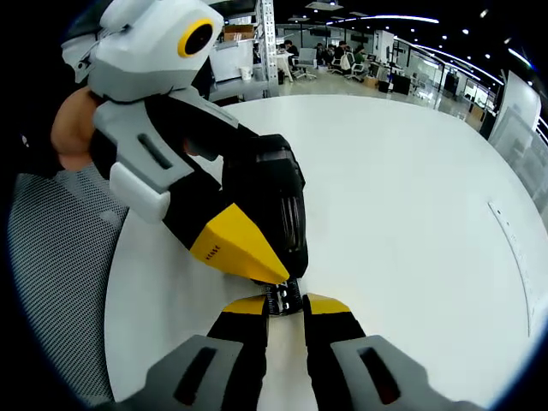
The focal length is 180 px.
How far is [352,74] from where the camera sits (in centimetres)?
332.1

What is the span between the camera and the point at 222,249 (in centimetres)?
7.3

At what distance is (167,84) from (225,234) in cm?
10.5

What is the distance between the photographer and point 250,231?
81 millimetres

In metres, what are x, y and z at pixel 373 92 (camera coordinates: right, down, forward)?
(1.908, -2.403, 2.764)

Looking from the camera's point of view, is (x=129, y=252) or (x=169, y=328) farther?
(x=129, y=252)

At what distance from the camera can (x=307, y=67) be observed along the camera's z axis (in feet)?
10.997

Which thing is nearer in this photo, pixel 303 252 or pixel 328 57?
pixel 303 252

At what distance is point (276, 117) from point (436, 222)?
31.7 cm

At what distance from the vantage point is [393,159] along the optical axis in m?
0.222

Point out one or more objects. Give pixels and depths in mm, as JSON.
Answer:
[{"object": "blade", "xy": [282, 294], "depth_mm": 112}]

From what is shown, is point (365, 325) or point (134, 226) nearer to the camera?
point (365, 325)

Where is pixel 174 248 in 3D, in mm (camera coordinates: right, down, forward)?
(-104, 37, 155)

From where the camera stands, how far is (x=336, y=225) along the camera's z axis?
0.528ft

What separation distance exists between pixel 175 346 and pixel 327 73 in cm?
549.2

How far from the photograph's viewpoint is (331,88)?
2765 mm

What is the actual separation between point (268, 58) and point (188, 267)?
918 mm

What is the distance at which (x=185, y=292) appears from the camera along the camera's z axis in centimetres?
12.7
